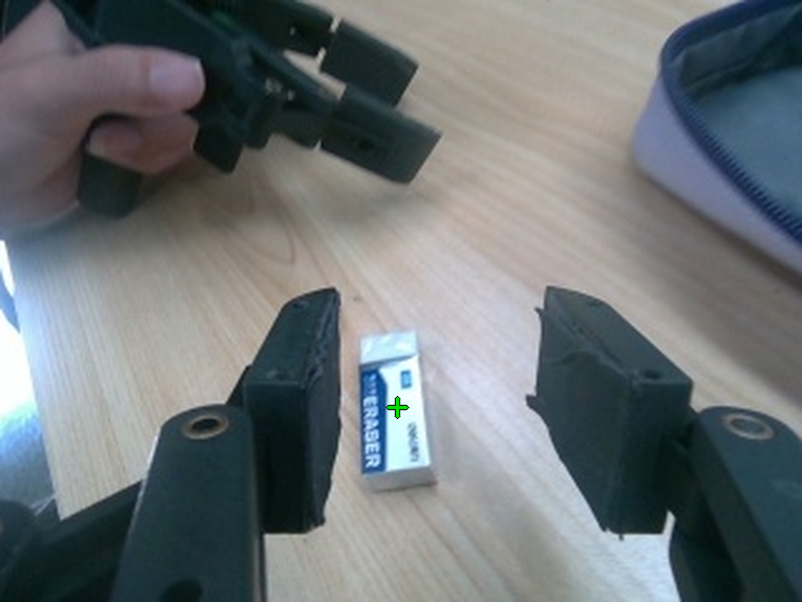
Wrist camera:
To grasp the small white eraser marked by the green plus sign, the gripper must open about 0.017 metres.
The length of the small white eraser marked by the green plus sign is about 0.044 metres.
